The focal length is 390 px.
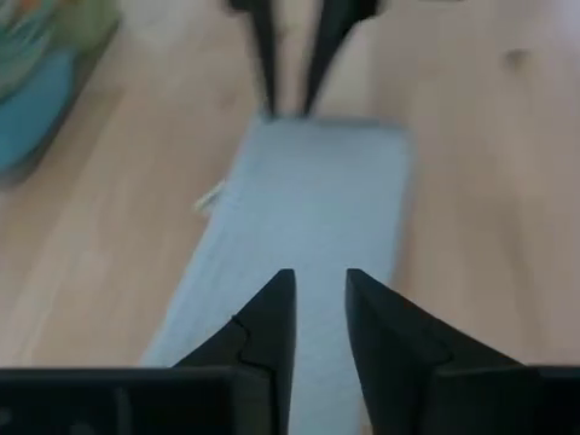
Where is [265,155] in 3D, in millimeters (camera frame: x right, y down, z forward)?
(-15, -38, 239)

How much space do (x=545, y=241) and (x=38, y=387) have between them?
0.704ft

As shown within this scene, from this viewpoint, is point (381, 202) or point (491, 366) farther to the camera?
point (381, 202)

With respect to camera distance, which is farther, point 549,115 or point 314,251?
point 549,115

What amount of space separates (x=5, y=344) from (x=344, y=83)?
252 mm

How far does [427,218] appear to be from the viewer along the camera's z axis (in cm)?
20.6

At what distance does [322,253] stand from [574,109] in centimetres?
17.9

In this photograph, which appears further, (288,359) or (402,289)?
(402,289)

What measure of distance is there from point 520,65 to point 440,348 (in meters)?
0.267

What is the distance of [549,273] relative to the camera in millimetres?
181

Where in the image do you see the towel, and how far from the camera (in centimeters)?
[301, 207], 21.5 centimeters

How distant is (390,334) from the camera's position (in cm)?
7.1

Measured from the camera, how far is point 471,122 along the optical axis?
0.239 m

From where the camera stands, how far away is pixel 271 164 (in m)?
0.234

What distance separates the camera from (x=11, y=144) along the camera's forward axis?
0.245m

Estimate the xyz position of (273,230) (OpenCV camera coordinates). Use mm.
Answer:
(-9, 7, 210)

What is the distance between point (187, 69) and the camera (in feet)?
0.997

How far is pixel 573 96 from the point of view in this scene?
24.1cm
